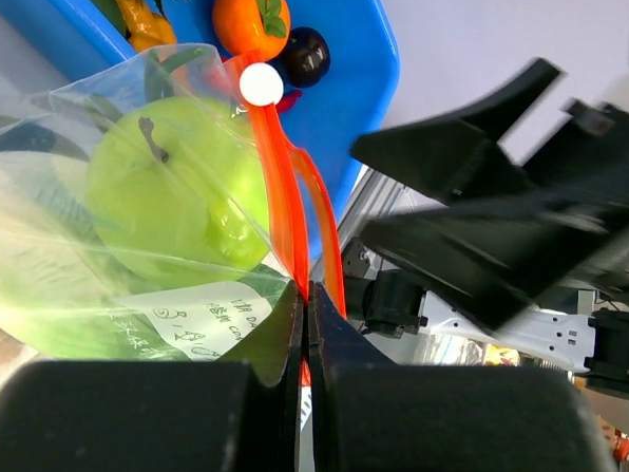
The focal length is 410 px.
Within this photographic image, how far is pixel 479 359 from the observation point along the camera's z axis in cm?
107.1

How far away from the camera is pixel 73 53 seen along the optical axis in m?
0.27

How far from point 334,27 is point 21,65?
320mm

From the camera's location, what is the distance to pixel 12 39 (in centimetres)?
28.9

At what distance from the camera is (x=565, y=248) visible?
0.16m

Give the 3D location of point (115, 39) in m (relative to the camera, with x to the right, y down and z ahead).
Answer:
(-0.110, -0.109, 0.225)

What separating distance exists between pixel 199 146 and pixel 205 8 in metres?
0.33

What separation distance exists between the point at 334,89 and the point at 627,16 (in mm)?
362

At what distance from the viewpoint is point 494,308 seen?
0.18 metres

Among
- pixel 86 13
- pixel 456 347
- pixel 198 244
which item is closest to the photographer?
pixel 198 244

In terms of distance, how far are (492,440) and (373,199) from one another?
70.0 cm

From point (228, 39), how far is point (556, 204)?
35.3 centimetres

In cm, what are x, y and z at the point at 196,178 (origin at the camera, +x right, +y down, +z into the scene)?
(-4.1, -2.0, 14.4)

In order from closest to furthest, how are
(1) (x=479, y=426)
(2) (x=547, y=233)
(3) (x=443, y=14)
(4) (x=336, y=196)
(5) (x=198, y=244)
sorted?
(1) (x=479, y=426)
(5) (x=198, y=244)
(2) (x=547, y=233)
(4) (x=336, y=196)
(3) (x=443, y=14)

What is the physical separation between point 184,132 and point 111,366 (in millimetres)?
132

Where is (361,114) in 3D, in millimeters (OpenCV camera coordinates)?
(54, -139, 471)

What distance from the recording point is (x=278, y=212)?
0.356 feet

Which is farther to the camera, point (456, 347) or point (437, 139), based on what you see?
point (456, 347)

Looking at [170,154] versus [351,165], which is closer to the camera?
[170,154]

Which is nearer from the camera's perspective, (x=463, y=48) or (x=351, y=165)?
(x=351, y=165)

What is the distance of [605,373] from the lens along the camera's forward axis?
443 mm

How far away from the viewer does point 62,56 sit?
283 mm

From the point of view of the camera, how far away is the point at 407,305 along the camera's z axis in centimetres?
52.6
